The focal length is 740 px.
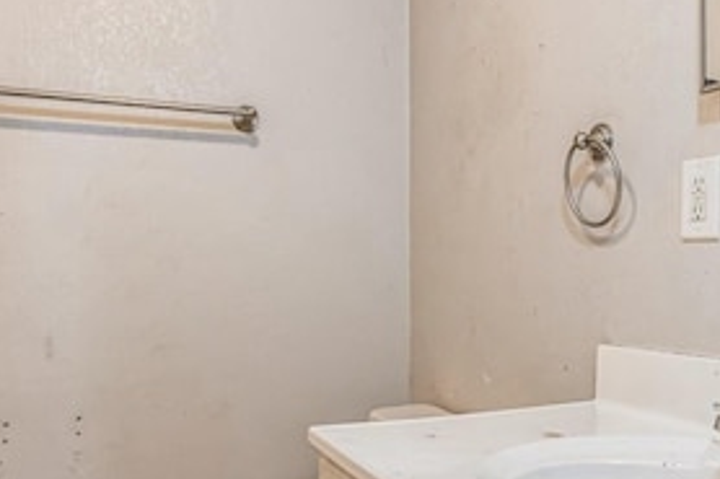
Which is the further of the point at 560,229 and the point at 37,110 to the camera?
the point at 37,110

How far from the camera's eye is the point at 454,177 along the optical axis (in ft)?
6.21

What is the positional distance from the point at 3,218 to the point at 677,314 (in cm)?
152

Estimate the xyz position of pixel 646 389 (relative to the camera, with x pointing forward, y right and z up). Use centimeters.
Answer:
(114, 47, -25)

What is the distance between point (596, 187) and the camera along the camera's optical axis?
4.39ft

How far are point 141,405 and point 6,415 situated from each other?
0.95 feet

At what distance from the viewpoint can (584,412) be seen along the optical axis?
3.82 feet

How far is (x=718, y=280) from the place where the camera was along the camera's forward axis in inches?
41.4

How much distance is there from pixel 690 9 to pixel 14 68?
151cm

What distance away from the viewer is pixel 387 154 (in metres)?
2.16

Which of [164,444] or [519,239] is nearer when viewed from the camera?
[519,239]

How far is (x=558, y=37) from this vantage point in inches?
57.8

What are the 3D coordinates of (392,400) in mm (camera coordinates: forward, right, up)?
(2117, 104, -469)

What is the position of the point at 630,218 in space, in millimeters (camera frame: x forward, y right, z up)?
(1248, 479, 35)

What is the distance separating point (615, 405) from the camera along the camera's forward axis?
1.19m

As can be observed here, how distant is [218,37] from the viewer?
6.65 ft

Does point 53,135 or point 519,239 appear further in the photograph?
point 53,135

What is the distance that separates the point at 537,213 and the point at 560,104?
227mm

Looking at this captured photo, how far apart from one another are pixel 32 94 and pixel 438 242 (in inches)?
40.5

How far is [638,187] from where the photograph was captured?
123cm

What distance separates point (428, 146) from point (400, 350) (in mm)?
592
